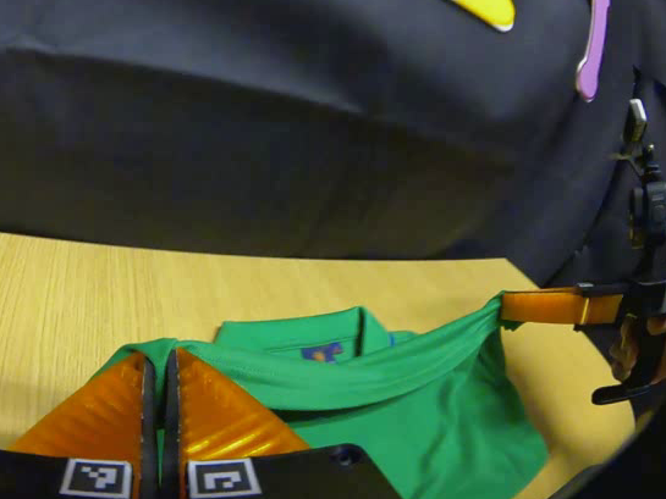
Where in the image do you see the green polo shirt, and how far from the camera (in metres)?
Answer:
(x=441, y=434), 0.256 m
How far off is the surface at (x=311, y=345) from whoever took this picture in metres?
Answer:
0.295 m
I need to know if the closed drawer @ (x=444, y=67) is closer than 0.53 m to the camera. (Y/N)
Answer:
I can't see the closed drawer here.
